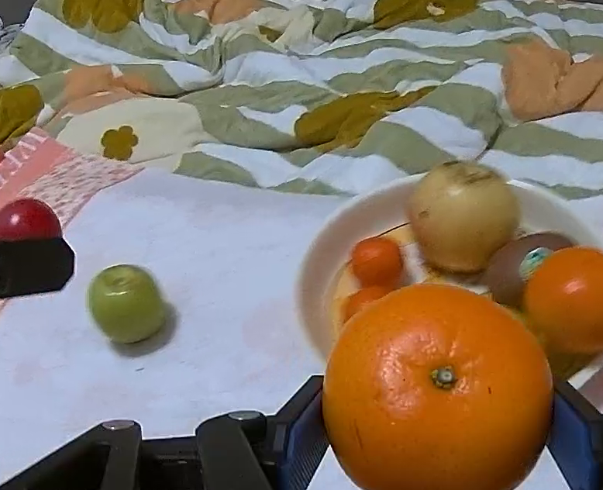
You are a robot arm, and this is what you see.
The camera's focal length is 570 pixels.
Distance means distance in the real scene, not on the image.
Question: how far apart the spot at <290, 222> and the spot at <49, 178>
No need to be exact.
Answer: My estimate is 299 mm.

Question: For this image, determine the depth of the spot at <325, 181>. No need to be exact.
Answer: Roughly 707 mm from the viewpoint.

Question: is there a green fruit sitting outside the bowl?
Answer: yes, there's a green apple-like fruit on the white surface to the left of the bowl.

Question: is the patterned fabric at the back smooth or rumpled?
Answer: rumpled and wrinkled

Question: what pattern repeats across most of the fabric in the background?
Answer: green and white wavy stripes

